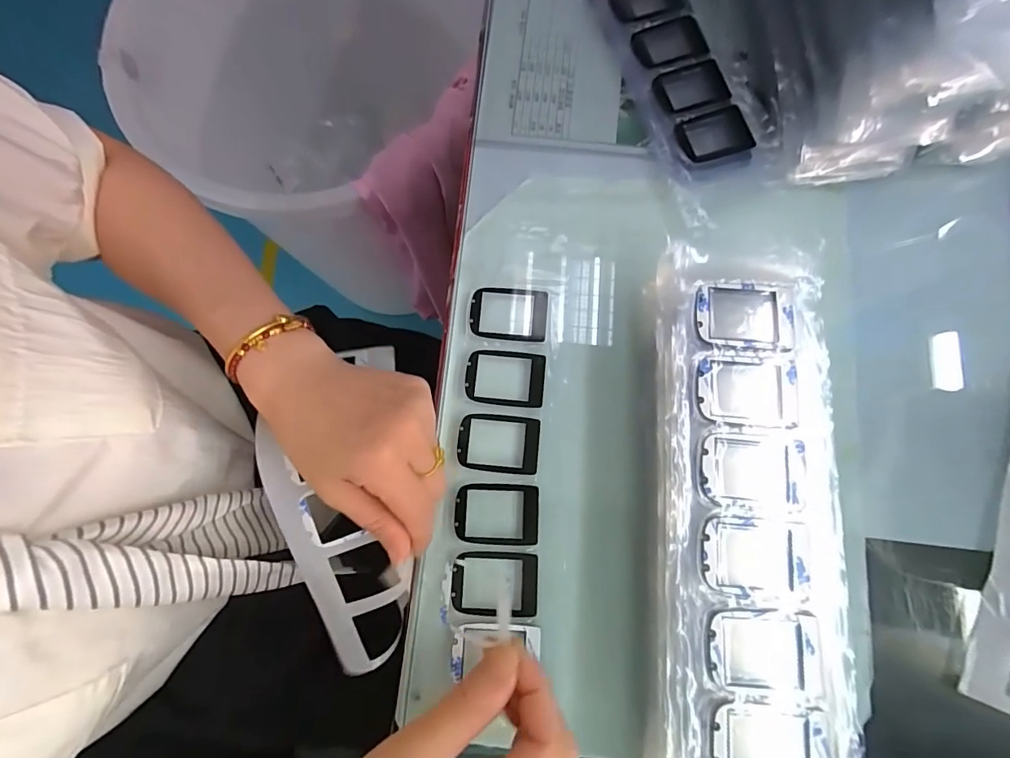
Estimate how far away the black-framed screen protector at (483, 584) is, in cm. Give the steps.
Opposite edges: (450, 584), (537, 584)
Physical size ~ 5.2 cm
Size in pixels = 537 - 450 = 87 px
Focal length ~ 460 px
Distance = focal length * physical size / size in pixels = 460 * 5.2 / 87 = 27.5 cm
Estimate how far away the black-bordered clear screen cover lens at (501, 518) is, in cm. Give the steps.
Opposite edges: (454, 514), (538, 514)
Physical size ~ 5.2 cm
Size in pixels = 538 - 454 = 84 px
Distance = focal length * physical size / size in pixels = 460 * 5.2 / 84 = 28.5 cm
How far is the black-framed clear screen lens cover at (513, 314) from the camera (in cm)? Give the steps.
Opposite edges: (468, 316), (547, 315)
Physical size ~ 5.3 cm
Size in pixels = sqrt((547 - 468)**2 + (316 - 315)**2) = 79 px
Distance = focal length * physical size / size in pixels = 460 * 5.3 / 79 = 30.9 cm
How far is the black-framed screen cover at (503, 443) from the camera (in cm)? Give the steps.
Opposite edges: (456, 445), (539, 445)
Physical size ~ 5.3 cm
Size in pixels = 539 - 456 = 83 px
Distance = focal length * physical size / size in pixels = 460 * 5.3 / 83 = 29.4 cm
